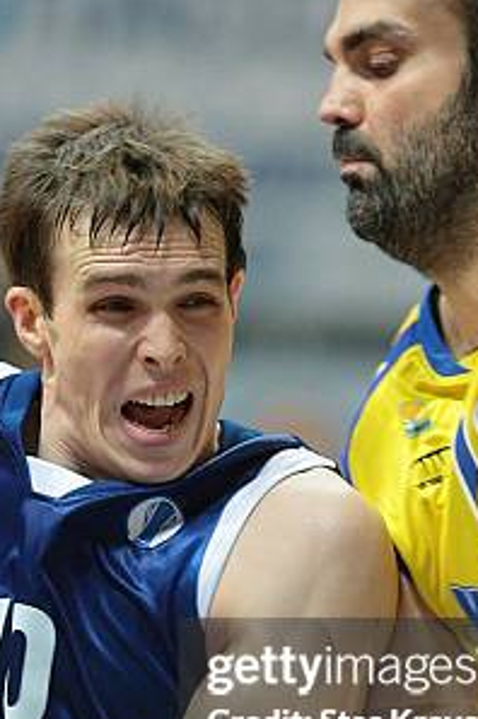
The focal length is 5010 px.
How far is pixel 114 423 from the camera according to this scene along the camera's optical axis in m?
7.90

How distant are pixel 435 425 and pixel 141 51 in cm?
1151

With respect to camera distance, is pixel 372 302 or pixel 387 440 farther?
pixel 372 302

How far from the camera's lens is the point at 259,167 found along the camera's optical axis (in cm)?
1964

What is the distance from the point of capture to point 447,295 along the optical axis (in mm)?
9156

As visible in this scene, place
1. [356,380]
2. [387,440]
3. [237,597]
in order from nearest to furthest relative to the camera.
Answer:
[237,597]
[387,440]
[356,380]

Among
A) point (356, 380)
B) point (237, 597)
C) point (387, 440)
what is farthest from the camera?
point (356, 380)

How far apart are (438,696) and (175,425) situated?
78 cm

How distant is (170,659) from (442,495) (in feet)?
2.82

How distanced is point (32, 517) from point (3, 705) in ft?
1.05

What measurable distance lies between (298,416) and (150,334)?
11.2 metres

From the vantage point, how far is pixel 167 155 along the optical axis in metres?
8.13

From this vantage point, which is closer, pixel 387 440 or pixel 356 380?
pixel 387 440

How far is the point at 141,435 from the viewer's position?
7876 millimetres

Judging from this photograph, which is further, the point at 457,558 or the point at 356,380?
the point at 356,380

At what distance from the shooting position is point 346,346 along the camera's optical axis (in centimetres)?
1964

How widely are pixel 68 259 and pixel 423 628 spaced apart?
954 millimetres

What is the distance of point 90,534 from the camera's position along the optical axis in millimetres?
7898

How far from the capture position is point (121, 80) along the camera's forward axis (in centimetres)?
2022

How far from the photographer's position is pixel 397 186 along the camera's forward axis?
8.74 m

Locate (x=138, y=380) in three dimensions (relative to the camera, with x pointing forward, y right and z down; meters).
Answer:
(7.80, -0.16, 0.03)

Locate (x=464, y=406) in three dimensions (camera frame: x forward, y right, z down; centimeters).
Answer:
(847, 38, 8)

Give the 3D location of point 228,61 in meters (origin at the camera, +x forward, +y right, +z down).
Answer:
(19.87, -0.04, -1.18)
